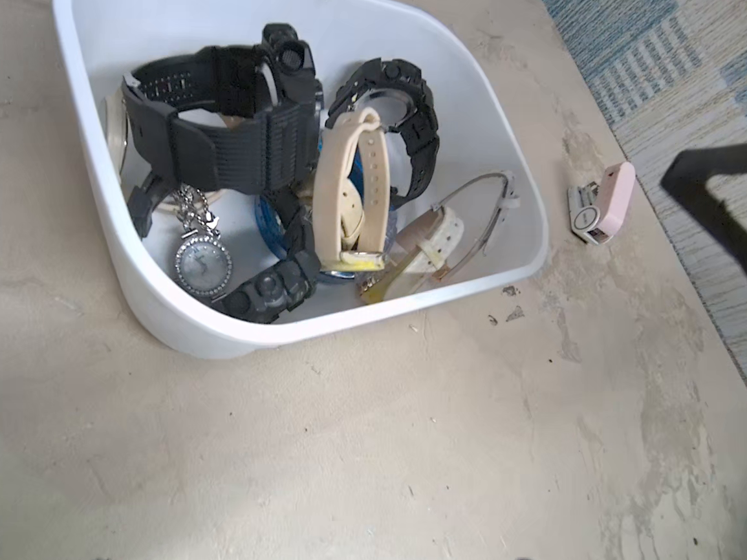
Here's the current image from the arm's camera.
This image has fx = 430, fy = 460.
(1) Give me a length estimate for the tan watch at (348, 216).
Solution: 6.5 cm.
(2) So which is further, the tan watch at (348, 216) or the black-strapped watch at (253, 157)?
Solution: The tan watch.
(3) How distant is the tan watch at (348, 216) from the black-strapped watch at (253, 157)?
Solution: 5.2 cm.
